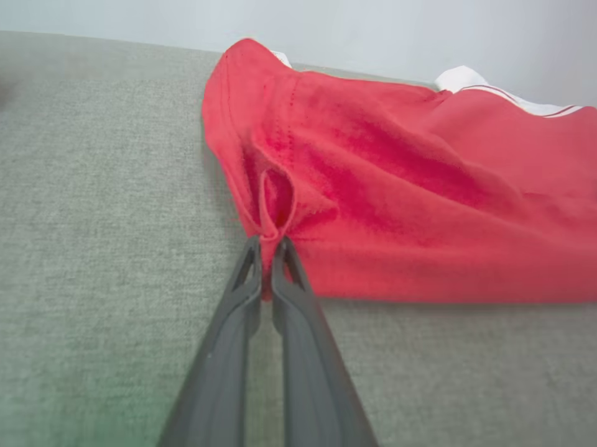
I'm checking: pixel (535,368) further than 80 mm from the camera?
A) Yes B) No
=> A)
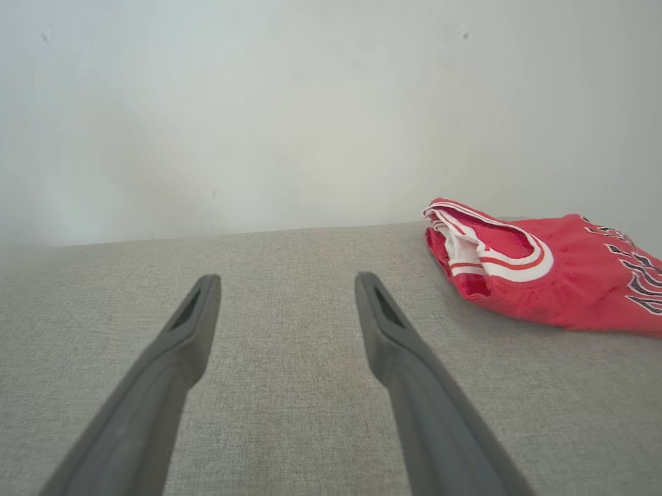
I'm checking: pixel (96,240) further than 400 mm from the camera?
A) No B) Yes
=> B)
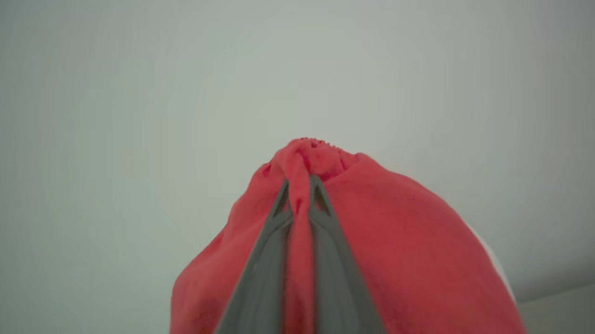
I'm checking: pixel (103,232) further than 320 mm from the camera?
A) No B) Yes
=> B)
